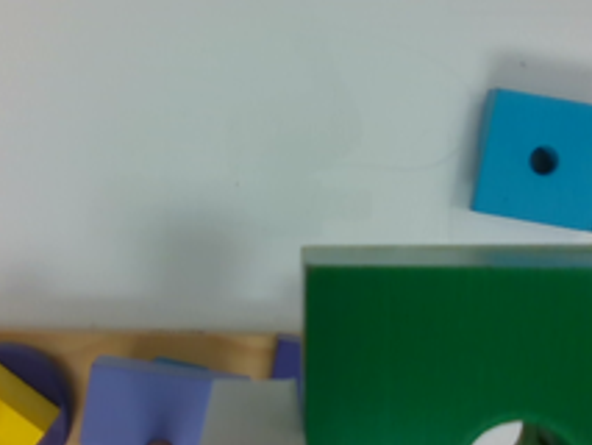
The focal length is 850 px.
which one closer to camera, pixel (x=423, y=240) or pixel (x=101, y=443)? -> Pixel (x=101, y=443).
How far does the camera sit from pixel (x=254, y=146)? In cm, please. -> ~50.2 cm.
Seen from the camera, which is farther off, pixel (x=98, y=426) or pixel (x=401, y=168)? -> Pixel (x=401, y=168).
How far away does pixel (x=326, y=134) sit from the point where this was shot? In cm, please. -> ~50.3 cm.
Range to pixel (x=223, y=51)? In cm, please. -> ~49.7 cm.
